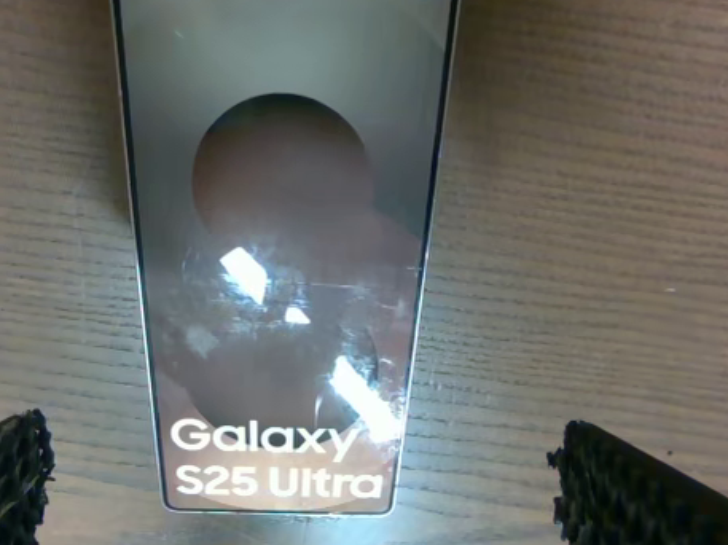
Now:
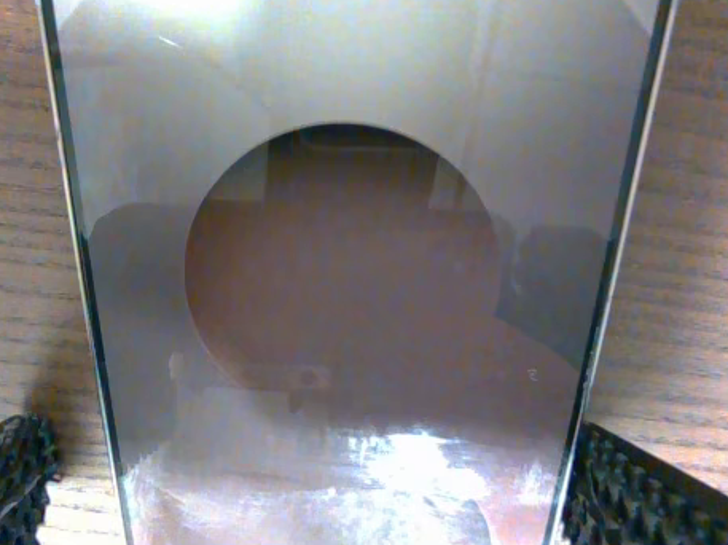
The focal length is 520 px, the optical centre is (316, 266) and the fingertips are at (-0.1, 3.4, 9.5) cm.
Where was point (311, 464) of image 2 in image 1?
[265, 306]
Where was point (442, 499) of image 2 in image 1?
[345, 327]
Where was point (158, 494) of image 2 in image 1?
[171, 327]
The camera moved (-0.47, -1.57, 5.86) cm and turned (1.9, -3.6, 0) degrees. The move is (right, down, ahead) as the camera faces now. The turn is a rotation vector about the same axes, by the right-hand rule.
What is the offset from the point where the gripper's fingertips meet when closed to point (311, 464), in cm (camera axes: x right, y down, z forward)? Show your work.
In image 1: (265, 306)
Lens distortion: small
Corrected for the turn = (265, 306) rotated by (-1.9, 3.6, 0) degrees = (298, 323)
Parallax in y = 323 - 464 = -141 px
Pixels from centre = 323 - 266 = 57 px
Depth = (focal length * move down - pixels from centre * move ahead) / parallax = (520 * (-1.57) - 57 * 5.86) / (-141) = (-816.4 - 334.02) / (-141) = -1150.42 / (-141) = 8.2 cm
Right of the camera = (x - centre x) * depth / focal length = (311 - 316) * 8.2 / 520 = -0.1 cm
Down from the camera = (y - centre y) * depth / focal length = (464 - 266) * 8.2 / 520 = 3.1 cm
Offset = (right, down, depth) - fingertips = (-0.1, 3.1, 8.2) - (-0.1, 3.4, 9.5) = (0.0, -0.3, -1.3) cm
Between the fingers? yes
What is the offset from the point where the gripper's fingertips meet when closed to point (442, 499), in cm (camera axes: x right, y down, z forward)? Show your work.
In image 1: (345, 327)
Lens distortion: small
Corrected for the turn = (345, 327) rotated by (-1.9, 3.6, 0) degrees = (378, 345)
Parallax in y = 345 - 499 = -154 px
Pixels from centre = 345 - 266 = 79 px
Depth = (focal length * move down - pixels from centre * move ahead) / parallax = (520 * (-1.57) - 79 * 5.86) / (-154) = (-816.4 - 462.94) / (-154) = -1279.34 / (-154) = 8.3 cm
Right of the camera = (x - centre x) * depth / focal length = (442 - 316) * 8.3 / 520 = 2.0 cm
Down from the camera = (y - centre y) * depth / focal length = (499 - 266) * 8.3 / 520 = 3.7 cm
Offset = (right, down, depth) - fingertips = (2.0, 3.7, 8.3) - (-0.1, 3.4, 9.5) = (2.1, 0.3, -1.2) cm
Between the fingers? maybe
